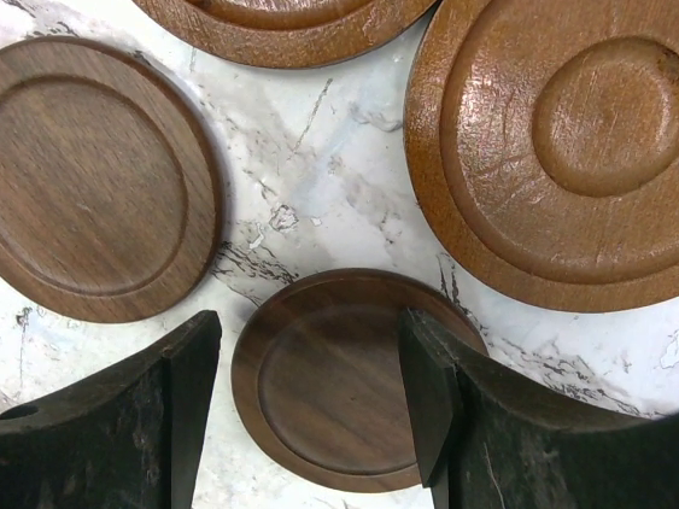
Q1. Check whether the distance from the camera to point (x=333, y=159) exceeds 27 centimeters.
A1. no

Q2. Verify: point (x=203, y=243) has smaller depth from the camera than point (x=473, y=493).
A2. no

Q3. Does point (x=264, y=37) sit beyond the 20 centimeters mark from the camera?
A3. no

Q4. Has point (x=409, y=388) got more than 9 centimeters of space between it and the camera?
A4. yes

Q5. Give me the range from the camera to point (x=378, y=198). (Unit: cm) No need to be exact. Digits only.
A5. 15

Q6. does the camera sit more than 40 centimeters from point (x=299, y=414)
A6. no

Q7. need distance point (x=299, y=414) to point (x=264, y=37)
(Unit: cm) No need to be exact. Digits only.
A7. 12

